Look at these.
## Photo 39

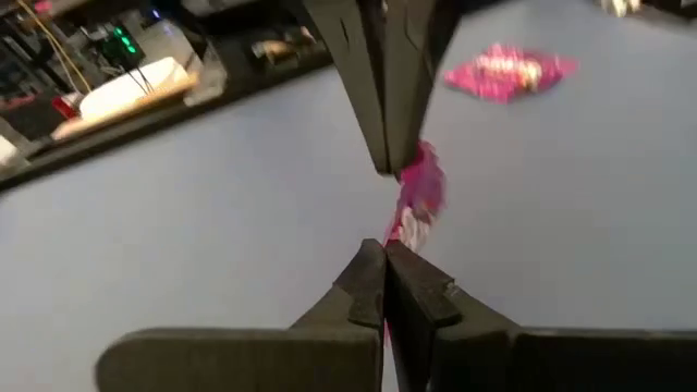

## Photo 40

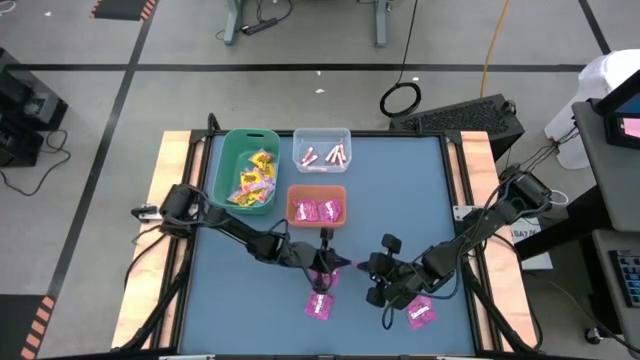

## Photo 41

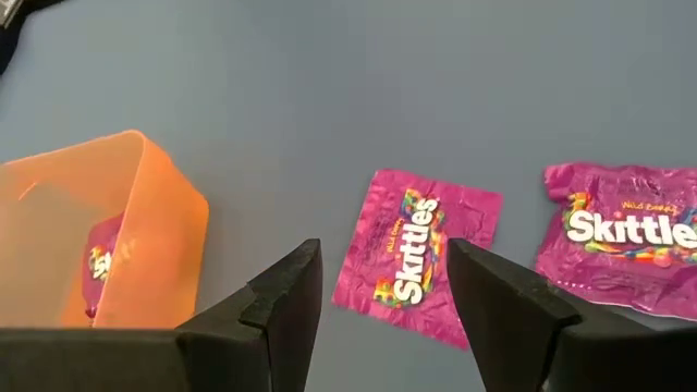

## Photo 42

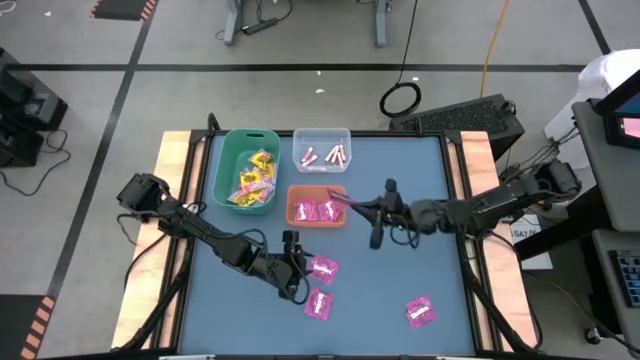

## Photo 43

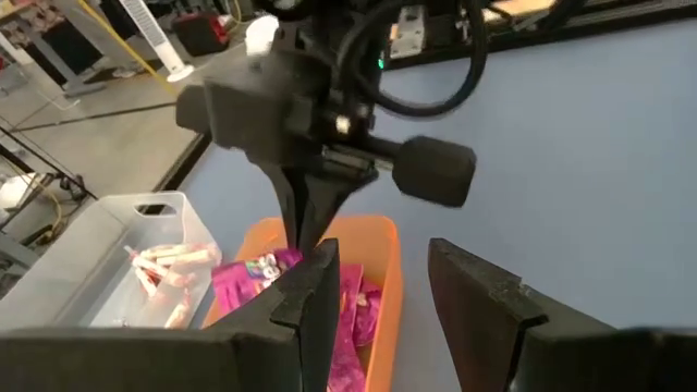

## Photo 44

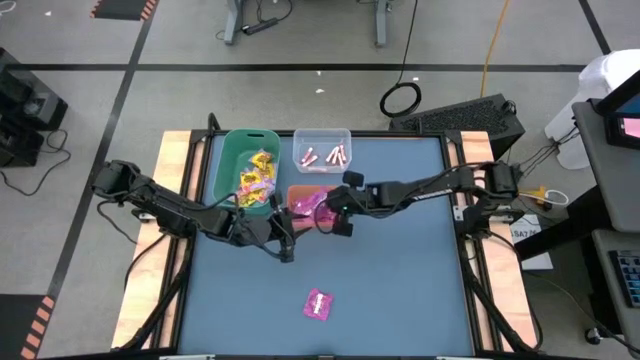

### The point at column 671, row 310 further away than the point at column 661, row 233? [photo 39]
no

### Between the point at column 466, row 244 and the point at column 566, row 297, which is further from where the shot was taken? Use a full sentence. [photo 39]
Measured from the camera, the farther of the point at column 566, row 297 and the point at column 466, row 244 is the point at column 466, row 244.

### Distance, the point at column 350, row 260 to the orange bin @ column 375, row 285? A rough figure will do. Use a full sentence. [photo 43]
The real-world distance between the point at column 350, row 260 and the orange bin @ column 375, row 285 is approximately 3 cm.

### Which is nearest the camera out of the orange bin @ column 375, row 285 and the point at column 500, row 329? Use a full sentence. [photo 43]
Depth-wise, of the orange bin @ column 375, row 285 and the point at column 500, row 329, the nearer is the point at column 500, row 329.

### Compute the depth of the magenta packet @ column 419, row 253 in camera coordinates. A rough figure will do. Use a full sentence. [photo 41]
The distance between the lens and the magenta packet @ column 419, row 253 is 19 cm.

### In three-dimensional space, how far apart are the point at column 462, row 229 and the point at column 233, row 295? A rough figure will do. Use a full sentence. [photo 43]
The distance from the point at column 462, row 229 to the point at column 233, row 295 is 20 cm.

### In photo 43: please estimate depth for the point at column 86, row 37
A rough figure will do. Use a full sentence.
The distance between the lens and the point at column 86, row 37 is 425 cm.

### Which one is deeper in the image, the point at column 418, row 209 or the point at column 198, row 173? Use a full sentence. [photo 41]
In terms of distance to the camera, between the point at column 198, row 173 and the point at column 418, row 209 the larger belongs to the point at column 198, row 173.

